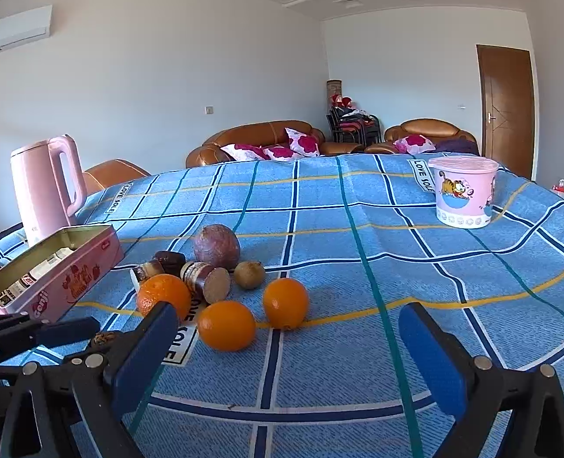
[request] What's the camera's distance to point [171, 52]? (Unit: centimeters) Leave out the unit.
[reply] 216.8
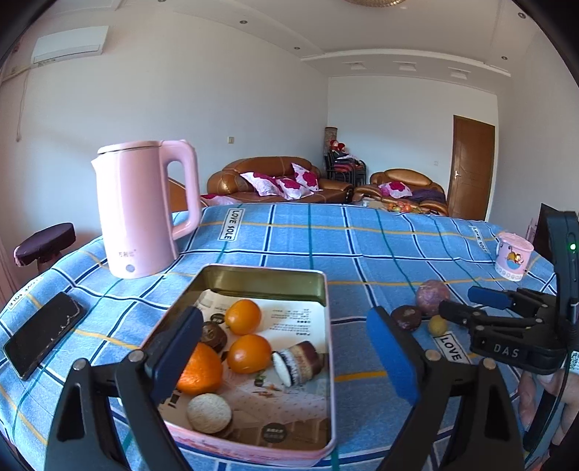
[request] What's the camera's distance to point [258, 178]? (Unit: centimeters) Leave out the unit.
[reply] 236.5
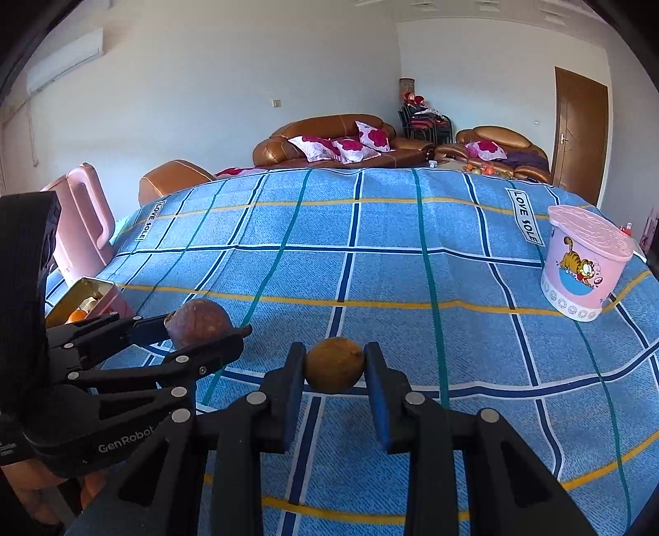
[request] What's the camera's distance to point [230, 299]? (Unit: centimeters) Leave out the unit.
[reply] 23.0
